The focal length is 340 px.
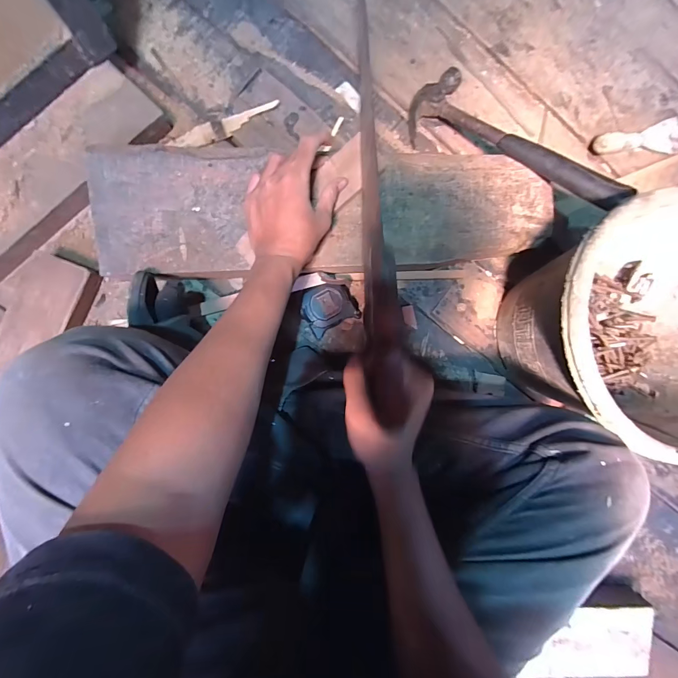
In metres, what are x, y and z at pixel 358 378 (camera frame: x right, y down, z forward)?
(0.016, 0.032, 0.276)

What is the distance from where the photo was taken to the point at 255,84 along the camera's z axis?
1.558 feet

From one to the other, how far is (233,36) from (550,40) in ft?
1.610

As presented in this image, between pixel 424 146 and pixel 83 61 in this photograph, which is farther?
pixel 424 146

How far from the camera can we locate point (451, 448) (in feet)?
1.177

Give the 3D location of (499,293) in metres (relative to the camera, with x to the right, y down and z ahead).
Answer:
(0.252, -0.071, 0.533)

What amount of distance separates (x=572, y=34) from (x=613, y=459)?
65.4 centimetres

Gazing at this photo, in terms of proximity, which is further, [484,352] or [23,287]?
[484,352]

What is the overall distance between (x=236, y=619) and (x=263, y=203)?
1.210 ft

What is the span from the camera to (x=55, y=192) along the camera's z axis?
1.351 ft

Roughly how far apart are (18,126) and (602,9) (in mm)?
869

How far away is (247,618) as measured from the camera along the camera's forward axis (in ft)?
0.894

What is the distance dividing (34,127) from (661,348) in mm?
861

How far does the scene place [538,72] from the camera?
530mm

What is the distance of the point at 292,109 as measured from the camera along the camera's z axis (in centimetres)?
48.1

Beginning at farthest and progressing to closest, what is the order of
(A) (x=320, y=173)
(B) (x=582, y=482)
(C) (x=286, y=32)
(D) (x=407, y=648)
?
(C) (x=286, y=32)
(A) (x=320, y=173)
(B) (x=582, y=482)
(D) (x=407, y=648)

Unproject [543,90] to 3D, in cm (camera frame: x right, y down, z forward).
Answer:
(32.2, -39.1, 53.3)

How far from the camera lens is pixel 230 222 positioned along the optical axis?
1.311 feet

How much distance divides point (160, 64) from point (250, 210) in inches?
11.83

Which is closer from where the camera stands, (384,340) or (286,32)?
(384,340)

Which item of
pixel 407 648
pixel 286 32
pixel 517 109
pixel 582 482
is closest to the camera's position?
pixel 407 648

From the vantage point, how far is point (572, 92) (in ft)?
1.785

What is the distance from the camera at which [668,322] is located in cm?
47.3
